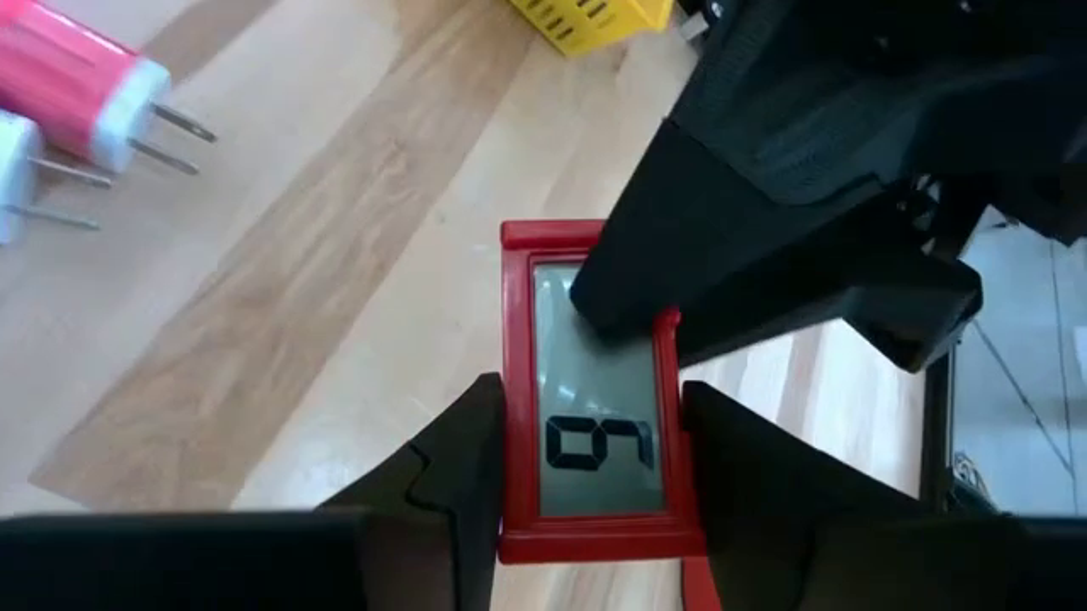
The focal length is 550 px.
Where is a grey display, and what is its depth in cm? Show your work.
Location: (602, 481)
Edges: (539, 391), (655, 386)
Apparent size = sqrt((655 - 539)^2 + (391 - 386)^2) = 116 px
Physical size: about 2.0 cm
Distance = focal length * physical size / apparent size = 550 * 2.0 / 116 = 9.5 cm
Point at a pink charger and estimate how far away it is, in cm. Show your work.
Location: (80, 84)
Edges: (66, 150), (120, 45)
Apparent size = sqrt((120 - 66)^2 + (150 - 45)^2) = 118 px
Physical size: about 3.1 cm
Distance = focal length * physical size / apparent size = 550 * 3.1 / 118 = 14.4 cm
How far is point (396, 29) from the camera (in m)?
0.233
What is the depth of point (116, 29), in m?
0.169
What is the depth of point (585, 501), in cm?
9.0
